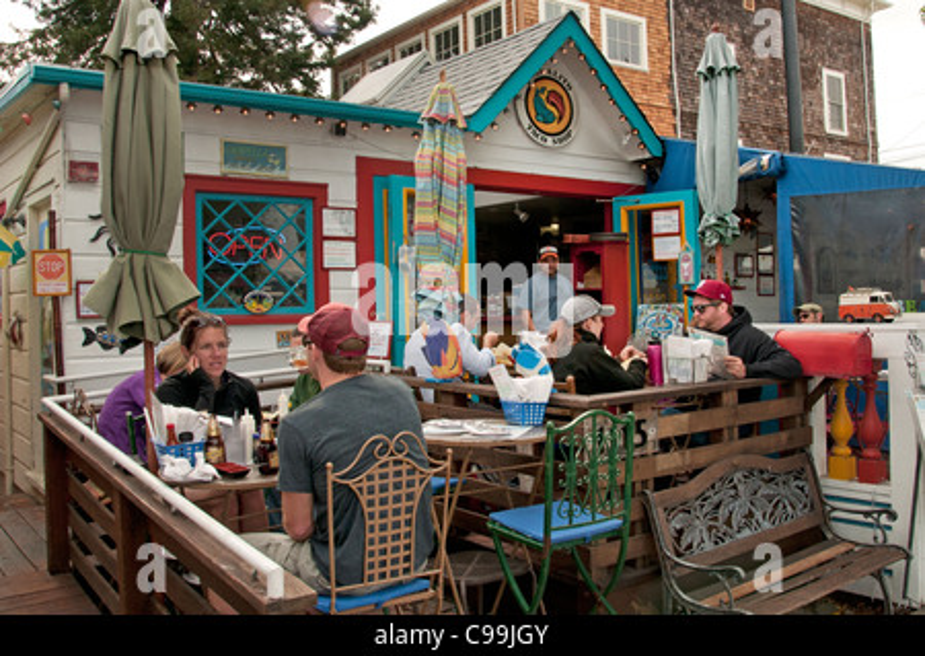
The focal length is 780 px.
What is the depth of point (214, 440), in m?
3.656
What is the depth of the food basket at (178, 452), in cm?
343.8
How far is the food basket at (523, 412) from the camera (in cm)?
420.7
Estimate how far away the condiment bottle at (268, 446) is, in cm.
365.3
